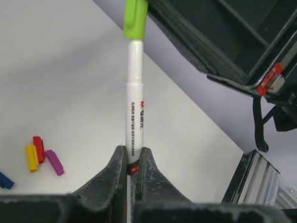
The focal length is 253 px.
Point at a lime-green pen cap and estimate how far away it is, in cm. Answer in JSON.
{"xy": [135, 6], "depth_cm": 11.9}
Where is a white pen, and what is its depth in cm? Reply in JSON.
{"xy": [136, 96], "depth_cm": 13.0}
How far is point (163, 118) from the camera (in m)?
0.562
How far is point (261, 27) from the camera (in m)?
0.141
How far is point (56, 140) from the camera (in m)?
0.405
